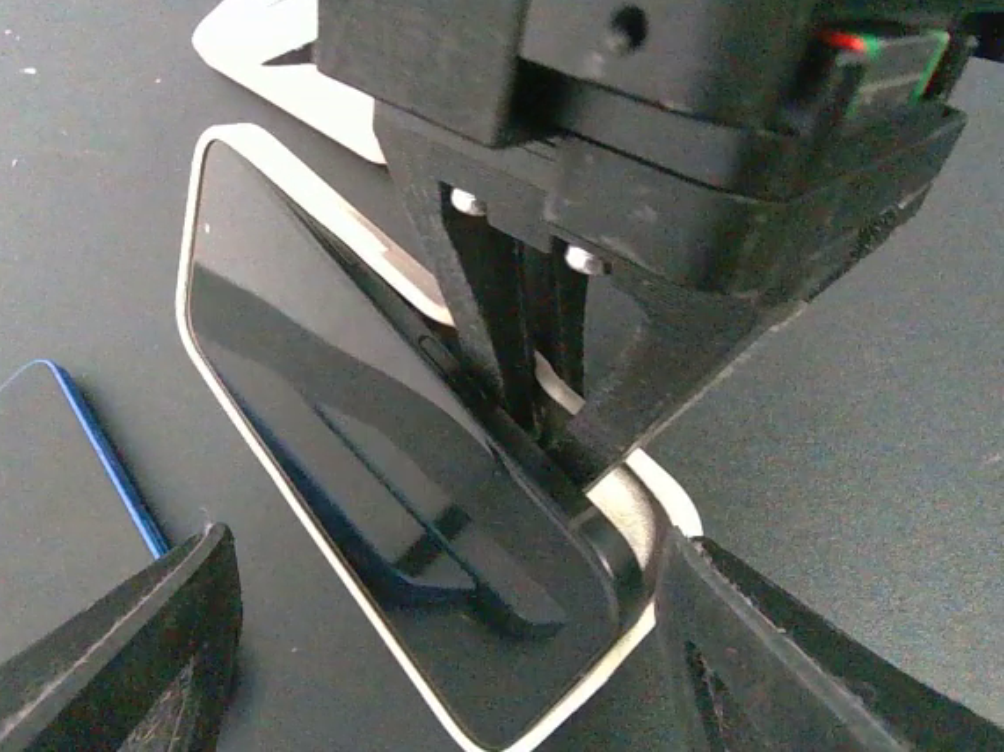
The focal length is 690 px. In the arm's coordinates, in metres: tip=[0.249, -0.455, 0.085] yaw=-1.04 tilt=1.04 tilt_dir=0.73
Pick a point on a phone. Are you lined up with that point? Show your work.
Phone: at (25, 515)
Going straight down, the gripper lands at: (510, 617)
Gap right in the picture ≈ -0.163 m
Gap up in the picture ≈ 0.042 m
Picture right, in the arm's axes = (cos(yaw), sin(yaw)) = (cos(-1.04), sin(-1.04)) = (0.506, -0.862)
Picture up, in the arm's axes = (-sin(yaw), cos(yaw)) = (0.862, 0.506)
Move = gap right × picture right + gap up × picture up = -0.163 × (0.506, -0.862) + 0.042 × (0.862, 0.506) = (-0.046, 0.162) m
Goal = tip + move = (0.249, -0.455) + (-0.046, 0.162) = (0.203, -0.293) m
Length of the move = √((-0.046)² + 0.162²) = 0.168 m
Lined up (within 0.02 m)? 0.168 ≥ 0.02, so no
